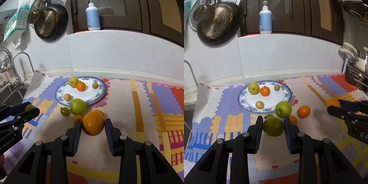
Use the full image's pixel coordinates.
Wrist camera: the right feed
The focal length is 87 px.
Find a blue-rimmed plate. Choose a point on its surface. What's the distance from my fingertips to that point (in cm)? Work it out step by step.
Where the fingertips would meet: pixel (272, 118), depth ≈ 13.1 cm
Blue-rimmed plate: pixel (289, 92), depth ≈ 35.5 cm
Ahead = object depth - fingertip depth = 35.5 - 13.1 = 22.4 cm
Right of the fingertips ≈ 6.7 cm
Down from the fingertips ≈ -5.0 cm
Distance = sqrt(ahead^2 + right^2 + down^2) = sqrt(22.4^2 + 6.7^2 + (-5.0)^2) = 23.9 cm
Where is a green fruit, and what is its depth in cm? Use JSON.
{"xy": [273, 126], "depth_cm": 10.2}
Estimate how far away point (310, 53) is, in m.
0.411
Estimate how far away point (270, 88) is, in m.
0.400
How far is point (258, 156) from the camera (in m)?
0.170
